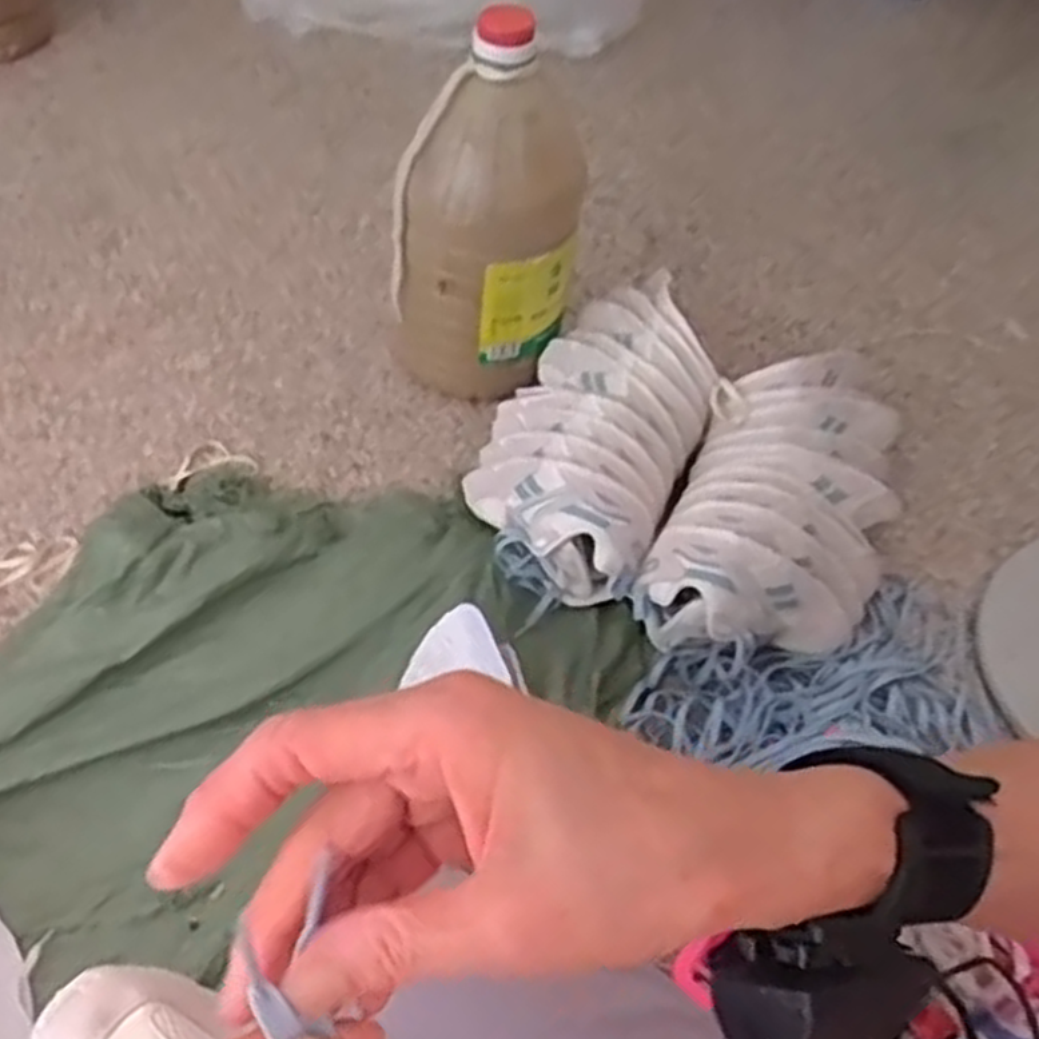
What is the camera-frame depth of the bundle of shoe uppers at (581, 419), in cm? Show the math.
Edge pixels: (668, 273), (518, 579)
True span parallel to the image plane: about 38.1 cm
Span in the image = sqrt((668 - 518)^2 + (579 - 273)^2) = 341 px
Focal length: about 1040 px
Distance from the camera = focal length * true span / span in the image = 1040 * 38.1 / 341 = 116.2 cm
